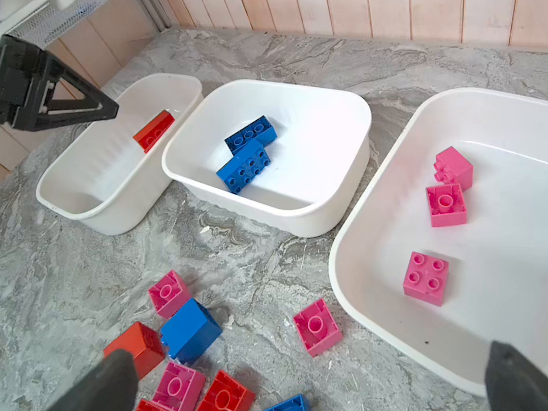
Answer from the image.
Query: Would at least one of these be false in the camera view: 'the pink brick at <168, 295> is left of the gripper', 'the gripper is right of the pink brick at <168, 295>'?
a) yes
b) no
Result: b)
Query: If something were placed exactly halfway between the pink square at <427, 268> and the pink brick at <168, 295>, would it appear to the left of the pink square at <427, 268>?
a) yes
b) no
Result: a)
